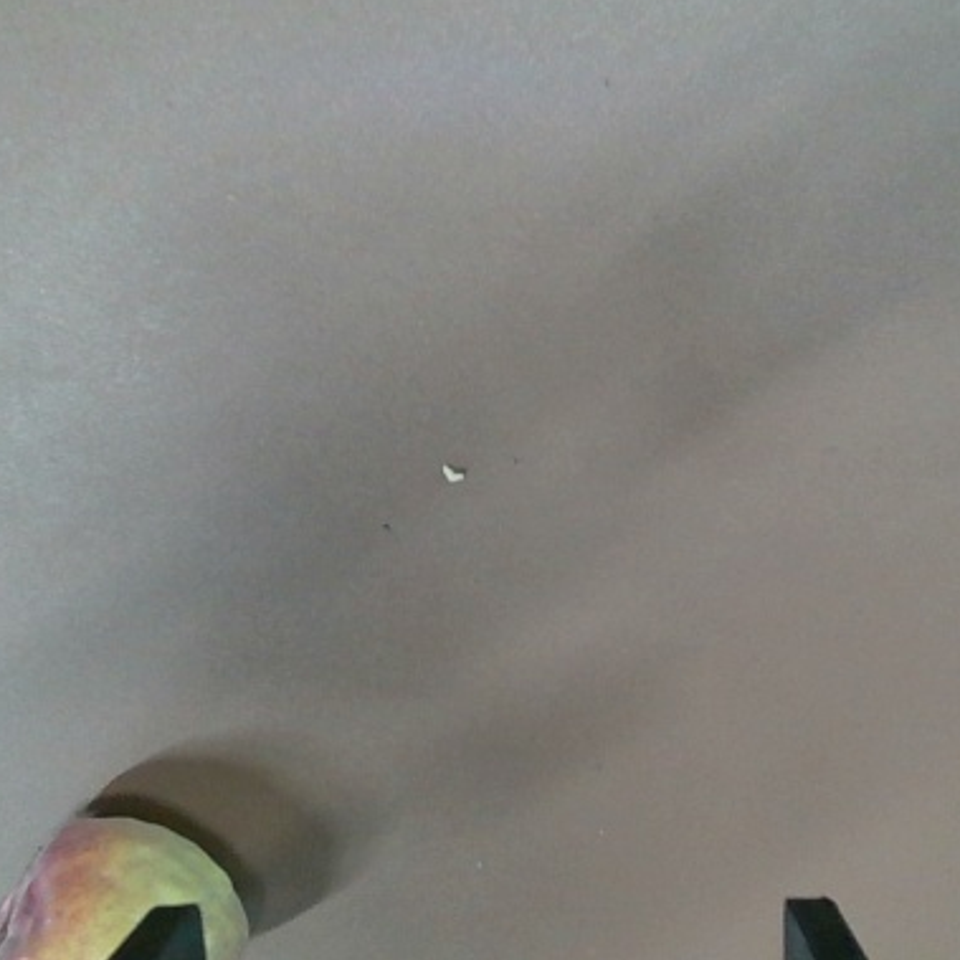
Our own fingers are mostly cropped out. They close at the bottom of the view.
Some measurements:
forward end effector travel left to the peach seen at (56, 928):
84 mm
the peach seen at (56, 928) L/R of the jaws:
Left
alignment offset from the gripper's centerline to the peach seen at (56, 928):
Left by 119 mm; down by 45 mm
